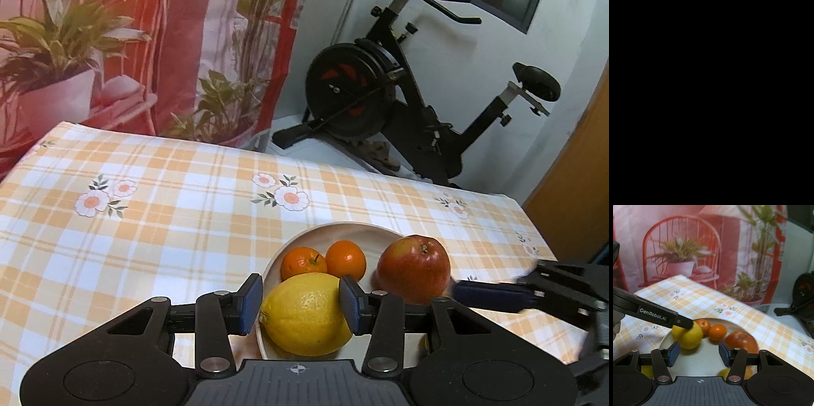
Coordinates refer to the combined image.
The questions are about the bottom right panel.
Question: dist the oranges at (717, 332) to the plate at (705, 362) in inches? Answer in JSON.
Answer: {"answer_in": 2.5}

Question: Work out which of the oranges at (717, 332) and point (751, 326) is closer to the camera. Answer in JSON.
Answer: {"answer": "oranges at (717, 332)"}

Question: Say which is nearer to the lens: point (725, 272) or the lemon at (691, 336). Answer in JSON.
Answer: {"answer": "lemon at (691, 336)"}

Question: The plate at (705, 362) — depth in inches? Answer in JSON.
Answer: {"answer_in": 8.3}

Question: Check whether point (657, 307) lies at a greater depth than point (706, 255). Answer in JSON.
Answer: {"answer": false}

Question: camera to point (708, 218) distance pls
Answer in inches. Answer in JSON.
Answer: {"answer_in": 19.2}

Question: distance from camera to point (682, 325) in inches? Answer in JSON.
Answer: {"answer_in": 7.5}

